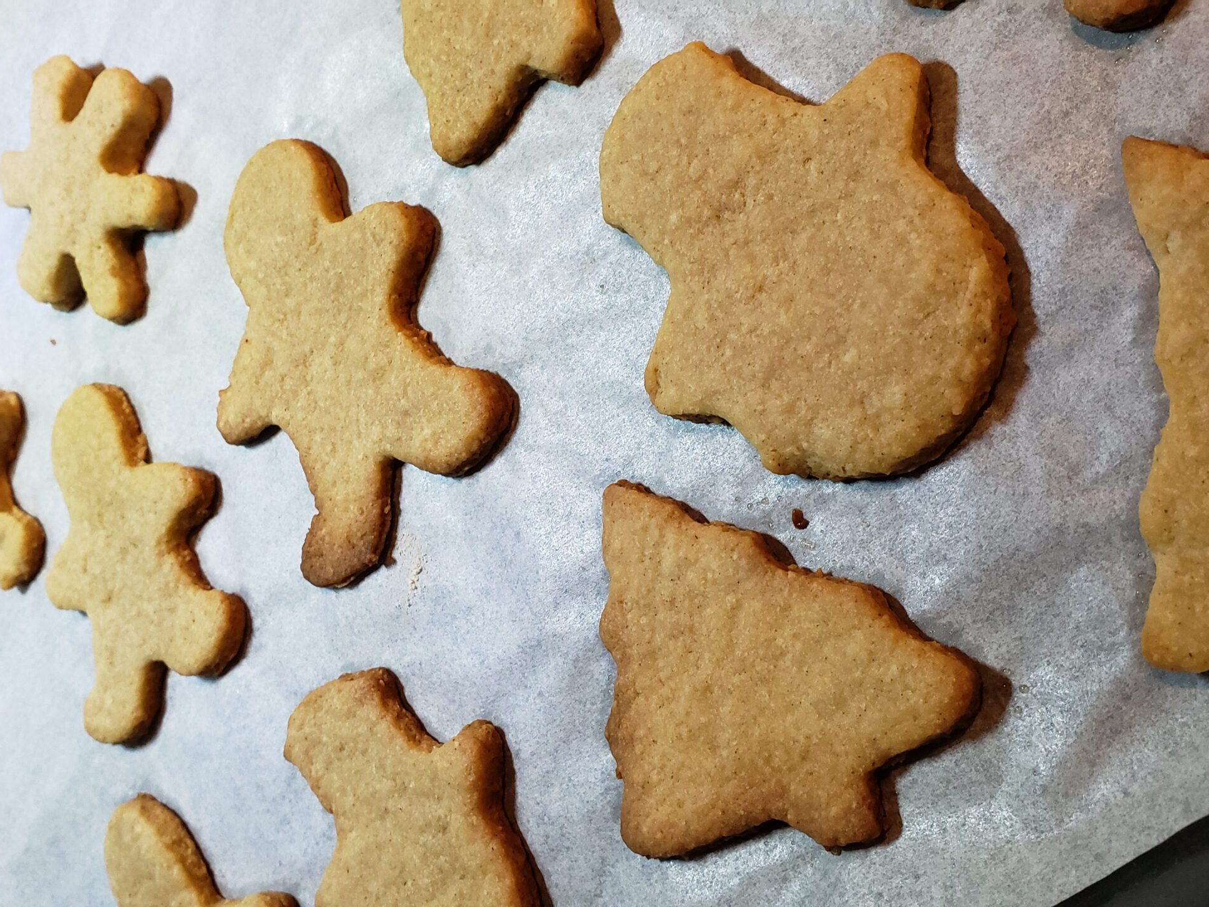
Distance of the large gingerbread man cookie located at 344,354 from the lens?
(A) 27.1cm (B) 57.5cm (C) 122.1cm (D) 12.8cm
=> A
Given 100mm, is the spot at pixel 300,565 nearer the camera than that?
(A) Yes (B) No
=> B
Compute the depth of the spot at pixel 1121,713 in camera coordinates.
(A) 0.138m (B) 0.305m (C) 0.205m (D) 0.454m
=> C
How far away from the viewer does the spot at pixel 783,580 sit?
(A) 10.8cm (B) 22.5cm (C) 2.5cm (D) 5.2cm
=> B
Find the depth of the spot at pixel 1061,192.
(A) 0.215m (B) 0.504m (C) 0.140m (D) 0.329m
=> A
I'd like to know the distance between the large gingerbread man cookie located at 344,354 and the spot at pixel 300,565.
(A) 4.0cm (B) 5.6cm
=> A
